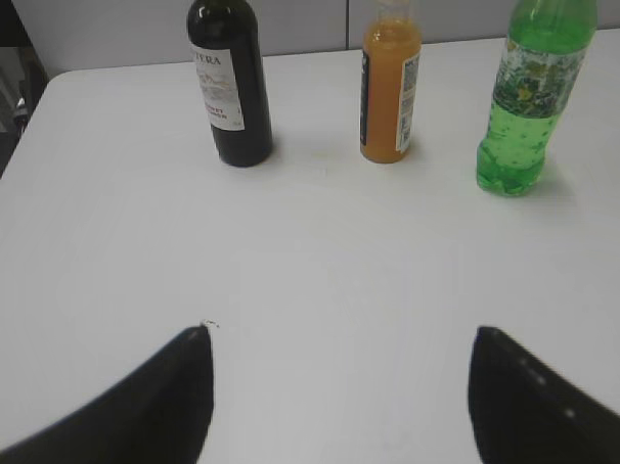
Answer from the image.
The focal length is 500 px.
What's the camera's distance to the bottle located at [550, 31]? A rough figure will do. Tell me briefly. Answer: Roughly 34 cm.
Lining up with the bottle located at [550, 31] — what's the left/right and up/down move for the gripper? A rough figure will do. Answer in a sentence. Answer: Shift 15 cm to the right and 8 cm up.
